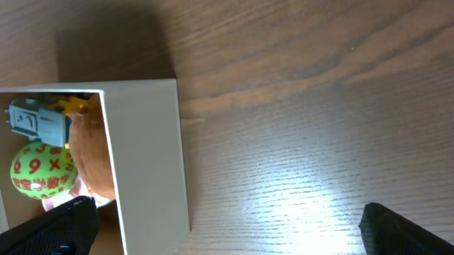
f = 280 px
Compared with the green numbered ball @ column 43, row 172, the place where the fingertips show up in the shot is lower.
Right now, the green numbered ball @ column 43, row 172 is 27.3cm from the gripper tips.
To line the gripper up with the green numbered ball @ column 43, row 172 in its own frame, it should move 19.2cm to the left and 10.0cm down.
